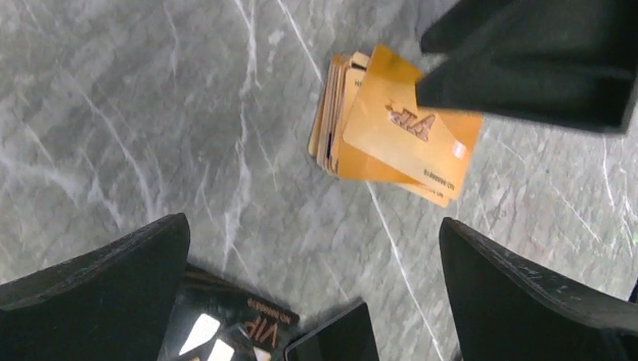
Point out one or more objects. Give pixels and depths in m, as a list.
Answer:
- black cards (225, 356): 0.199 m

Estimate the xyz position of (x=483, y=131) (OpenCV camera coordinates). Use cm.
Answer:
(10.8, -3.2, 28.6)

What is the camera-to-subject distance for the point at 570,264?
34.4 centimetres

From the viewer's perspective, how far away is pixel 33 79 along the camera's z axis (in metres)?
0.165

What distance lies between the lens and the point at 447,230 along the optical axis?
5.61 inches

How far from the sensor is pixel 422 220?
0.868 feet

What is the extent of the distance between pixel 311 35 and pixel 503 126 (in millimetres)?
154

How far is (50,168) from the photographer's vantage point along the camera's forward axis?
16.9 cm

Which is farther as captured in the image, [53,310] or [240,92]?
[240,92]

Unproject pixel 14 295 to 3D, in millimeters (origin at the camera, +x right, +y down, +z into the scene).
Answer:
(-55, 21, 81)

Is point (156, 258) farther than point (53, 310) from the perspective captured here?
Yes

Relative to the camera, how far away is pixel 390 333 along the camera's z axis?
256 millimetres

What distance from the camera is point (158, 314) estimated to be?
12.7 cm

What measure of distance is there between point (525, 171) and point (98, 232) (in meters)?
0.270

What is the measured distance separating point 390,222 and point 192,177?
11.4cm

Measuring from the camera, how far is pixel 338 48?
22.9 centimetres

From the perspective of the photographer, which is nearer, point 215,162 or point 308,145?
point 215,162

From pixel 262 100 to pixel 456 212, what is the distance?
0.477 feet
